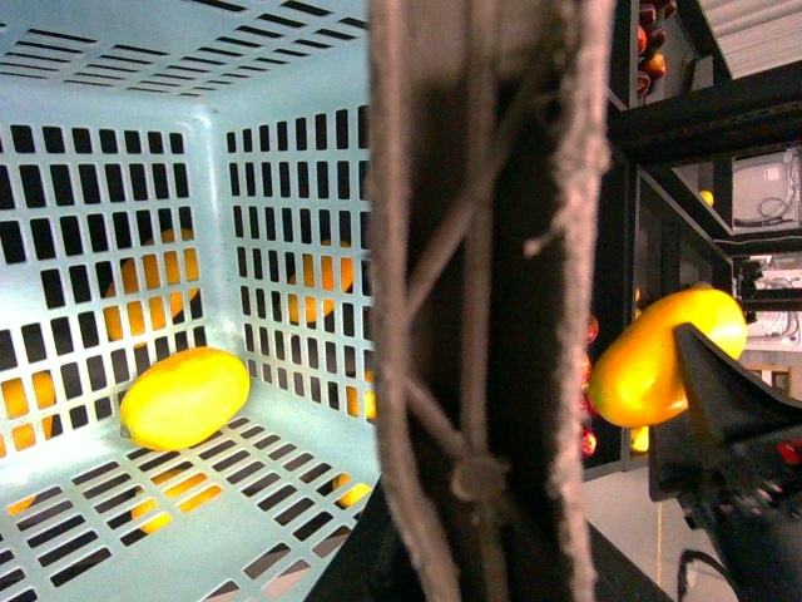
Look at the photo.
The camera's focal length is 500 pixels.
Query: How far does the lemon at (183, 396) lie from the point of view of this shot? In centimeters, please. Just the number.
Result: 30.3
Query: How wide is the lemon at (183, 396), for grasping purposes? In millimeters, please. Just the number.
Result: 57
